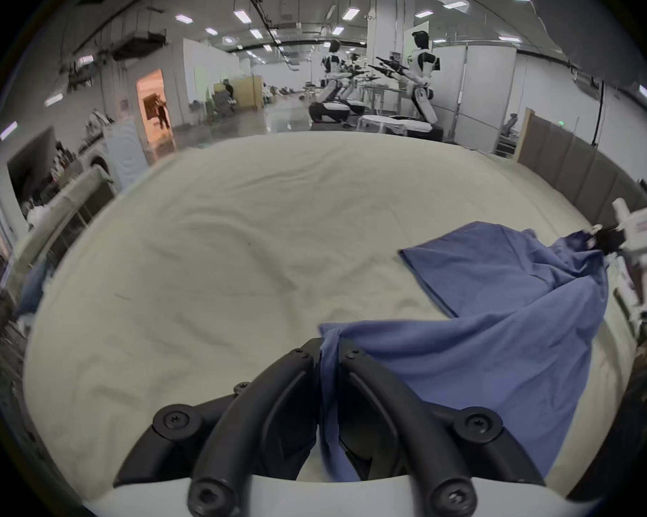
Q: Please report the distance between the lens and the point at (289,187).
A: 0.373 m
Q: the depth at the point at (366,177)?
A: 0.408 m
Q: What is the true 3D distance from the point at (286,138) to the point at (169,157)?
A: 0.558 m
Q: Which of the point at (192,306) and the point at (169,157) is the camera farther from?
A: the point at (169,157)
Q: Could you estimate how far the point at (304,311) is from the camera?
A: 0.193 m
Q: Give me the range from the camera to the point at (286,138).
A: 0.675 m
